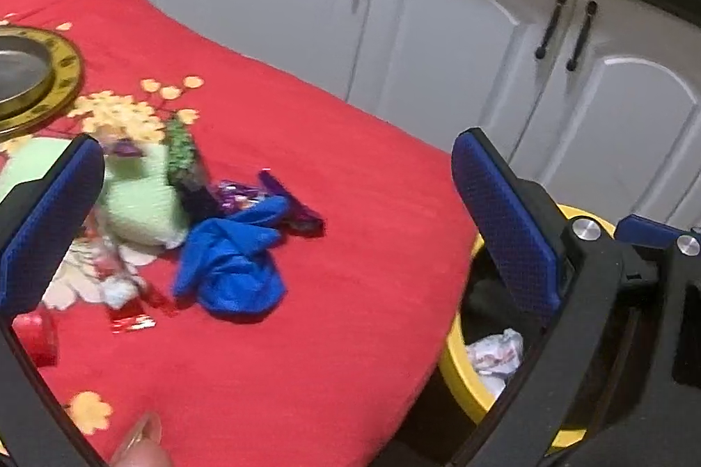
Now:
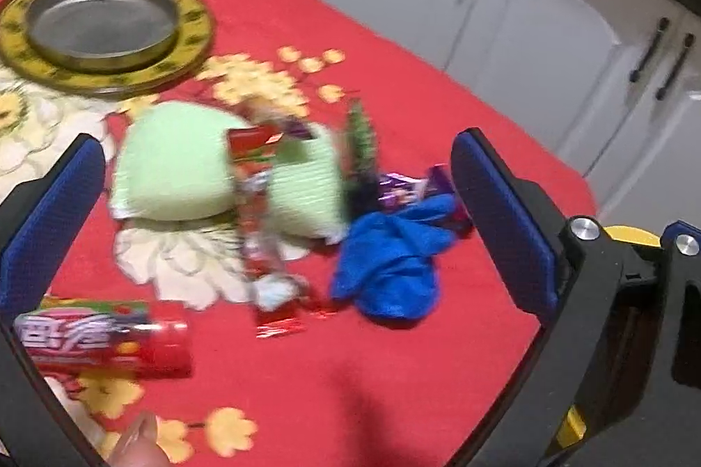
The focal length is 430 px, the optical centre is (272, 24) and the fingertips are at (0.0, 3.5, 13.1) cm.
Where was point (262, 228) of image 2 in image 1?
[104, 237]
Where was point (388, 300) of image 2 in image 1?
[222, 296]
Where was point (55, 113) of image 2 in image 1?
out of view
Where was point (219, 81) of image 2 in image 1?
[87, 117]
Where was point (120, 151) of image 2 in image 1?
out of view
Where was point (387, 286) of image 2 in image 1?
[219, 283]
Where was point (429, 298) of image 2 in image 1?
[261, 293]
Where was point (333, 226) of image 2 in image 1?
[169, 232]
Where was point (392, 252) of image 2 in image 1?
[218, 252]
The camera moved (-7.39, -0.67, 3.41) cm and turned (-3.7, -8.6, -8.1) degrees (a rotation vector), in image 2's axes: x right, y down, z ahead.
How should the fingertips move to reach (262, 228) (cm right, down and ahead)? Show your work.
Match in image 1: (104, 237)
Lens distortion: too large to triangulate
Depth: about 19.0 cm
Right of the camera: about -0.5 cm
Down from the camera: about 9.8 cm
Offset = (right, down, depth) - fingertips = (-0.5, 9.8, 19.0) - (0.0, 3.5, 13.1) = (-0.5, 6.3, 5.9) cm
Between the fingers? no
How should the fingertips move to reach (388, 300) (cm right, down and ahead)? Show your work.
Match in image 1: (222, 296)
Lens distortion: too large to triangulate
Depth: about 17.6 cm
Right of the camera: about 5.8 cm
Down from the camera: about 13.8 cm
Offset = (right, down, depth) - fingertips = (5.8, 13.8, 17.6) - (0.0, 3.5, 13.1) = (5.8, 10.3, 4.5) cm
Between the fingers? no
